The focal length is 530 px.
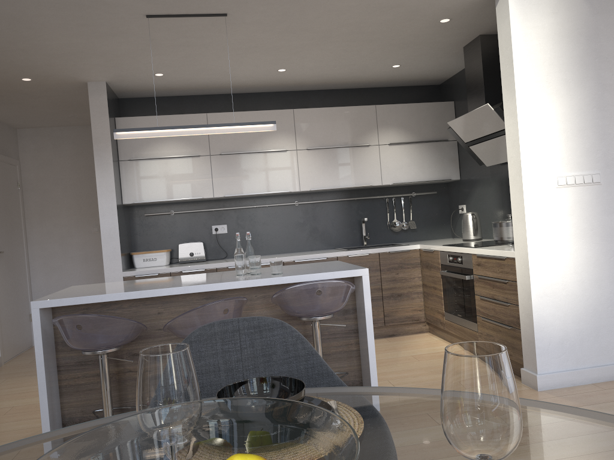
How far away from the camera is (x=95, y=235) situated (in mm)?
6270

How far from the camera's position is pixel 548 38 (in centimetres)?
327

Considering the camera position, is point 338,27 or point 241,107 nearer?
point 338,27

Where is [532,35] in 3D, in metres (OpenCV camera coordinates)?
(1.38, -1.19, 3.25)

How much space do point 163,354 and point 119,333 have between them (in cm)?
220

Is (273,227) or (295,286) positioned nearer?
(295,286)

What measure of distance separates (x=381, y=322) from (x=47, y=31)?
354 centimetres

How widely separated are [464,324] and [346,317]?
4.57 ft

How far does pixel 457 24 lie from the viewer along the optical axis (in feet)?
12.7

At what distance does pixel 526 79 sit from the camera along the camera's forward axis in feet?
10.6

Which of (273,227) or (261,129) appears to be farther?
(273,227)

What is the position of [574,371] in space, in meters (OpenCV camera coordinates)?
(1.65, 0.88, 3.28)

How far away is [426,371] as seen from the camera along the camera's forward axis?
3848 millimetres

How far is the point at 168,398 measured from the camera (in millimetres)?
656

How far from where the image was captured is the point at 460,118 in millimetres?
4419

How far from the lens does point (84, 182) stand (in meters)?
6.25

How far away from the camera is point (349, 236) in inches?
218

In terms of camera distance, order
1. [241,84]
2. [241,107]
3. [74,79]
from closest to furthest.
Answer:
1. [74,79]
2. [241,84]
3. [241,107]

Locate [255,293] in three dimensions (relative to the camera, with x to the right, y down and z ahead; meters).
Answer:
(-0.31, 0.38, 3.18)

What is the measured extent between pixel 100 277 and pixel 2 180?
1.49 metres

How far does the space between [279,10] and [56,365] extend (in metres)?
2.52

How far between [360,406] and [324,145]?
4281 mm

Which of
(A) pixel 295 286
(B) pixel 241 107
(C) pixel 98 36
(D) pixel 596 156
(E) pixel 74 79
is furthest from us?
(B) pixel 241 107
